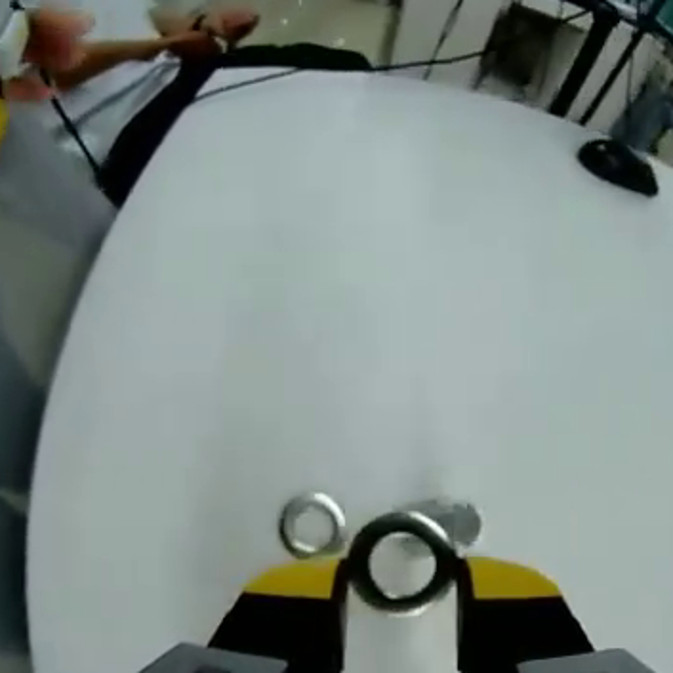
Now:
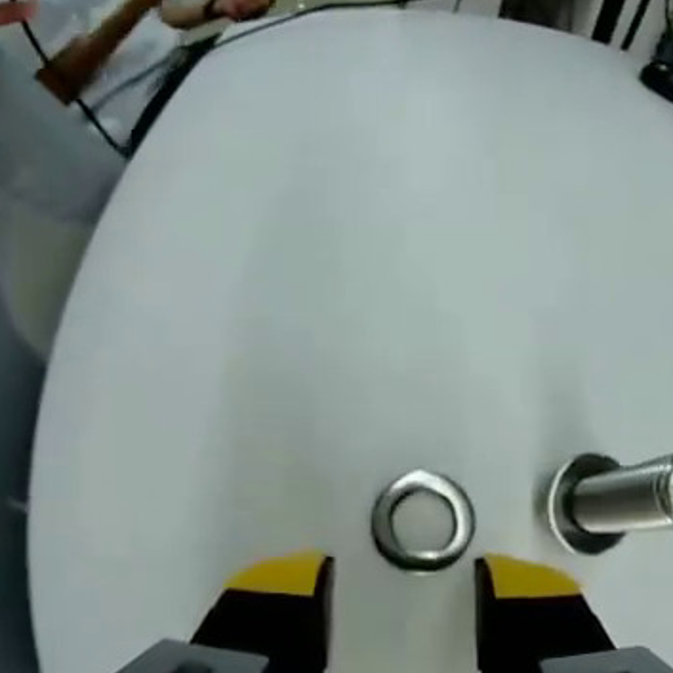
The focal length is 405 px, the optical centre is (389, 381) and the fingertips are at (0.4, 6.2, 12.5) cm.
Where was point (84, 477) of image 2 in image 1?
[85, 484]
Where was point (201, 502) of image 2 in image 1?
[184, 515]
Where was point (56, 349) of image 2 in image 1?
[57, 374]
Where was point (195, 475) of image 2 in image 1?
[178, 493]
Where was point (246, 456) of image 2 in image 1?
[219, 480]
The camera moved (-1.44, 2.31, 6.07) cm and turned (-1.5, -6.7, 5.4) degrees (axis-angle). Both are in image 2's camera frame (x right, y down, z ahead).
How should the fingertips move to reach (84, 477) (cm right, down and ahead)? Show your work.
Match in image 1: (85, 484)
Lens distortion: too large to triangulate
Estimated depth ~ 13.5 cm
Right of the camera ~ -13.2 cm
Down from the camera ~ 4.1 cm
From the fingertips = (right, down, depth) - fingertips = (-13.2, 4.1, 13.5) - (0.4, 6.2, 12.5) = (-13.6, -2.1, 1.0) cm
Between the fingers? no
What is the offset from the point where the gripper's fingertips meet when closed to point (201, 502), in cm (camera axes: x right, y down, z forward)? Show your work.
Match in image 1: (184, 515)
Lens distortion: too large to triangulate
Estimated depth ~ 13.4 cm
Right of the camera ~ -7.0 cm
Down from the camera ~ 4.5 cm
From the fingertips = (right, down, depth) - fingertips = (-7.0, 4.5, 13.4) - (0.4, 6.2, 12.5) = (-7.4, -1.7, 0.9) cm
Between the fingers? no
